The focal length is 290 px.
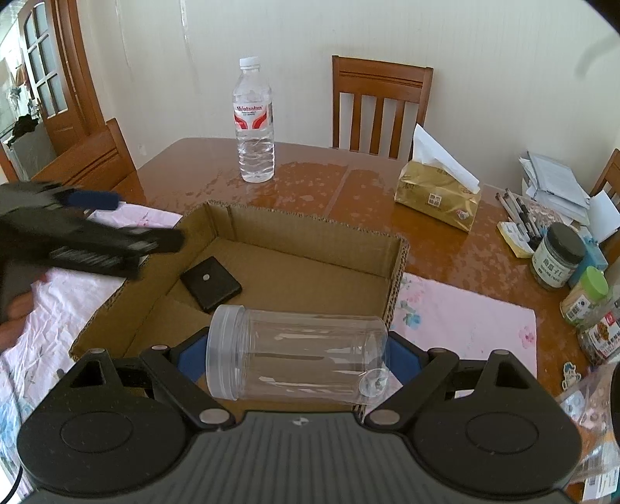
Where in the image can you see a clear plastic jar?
[297,353]

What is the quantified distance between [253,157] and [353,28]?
2.760ft

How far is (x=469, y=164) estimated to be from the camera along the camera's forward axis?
1.03 metres

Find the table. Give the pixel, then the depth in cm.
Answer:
[446, 248], 37.0 cm

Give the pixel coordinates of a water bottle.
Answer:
[254, 124]

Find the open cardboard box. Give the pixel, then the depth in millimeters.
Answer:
(310, 240), 327 millimeters

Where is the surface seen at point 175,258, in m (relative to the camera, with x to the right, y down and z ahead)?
(-0.150, -0.009, 0.319)

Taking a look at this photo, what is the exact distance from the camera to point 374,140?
106.7cm

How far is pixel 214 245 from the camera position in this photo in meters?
0.37

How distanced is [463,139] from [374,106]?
1.295 feet

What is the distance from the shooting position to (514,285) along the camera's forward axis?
0.32 meters

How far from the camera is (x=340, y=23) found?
0.80 meters

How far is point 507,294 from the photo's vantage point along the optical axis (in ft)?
1.02

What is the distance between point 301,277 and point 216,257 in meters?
0.11

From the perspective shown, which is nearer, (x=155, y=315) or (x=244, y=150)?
(x=155, y=315)

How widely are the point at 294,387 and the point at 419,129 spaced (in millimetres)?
392

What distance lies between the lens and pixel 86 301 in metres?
0.32

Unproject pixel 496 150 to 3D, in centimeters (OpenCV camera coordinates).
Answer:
(81.2, -48.2, 93.2)

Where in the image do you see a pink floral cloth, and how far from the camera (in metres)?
(465, 318), 0.292 metres

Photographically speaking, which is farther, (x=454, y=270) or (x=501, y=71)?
(x=501, y=71)

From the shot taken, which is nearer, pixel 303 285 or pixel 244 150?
pixel 303 285

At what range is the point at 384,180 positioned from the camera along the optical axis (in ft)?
1.59
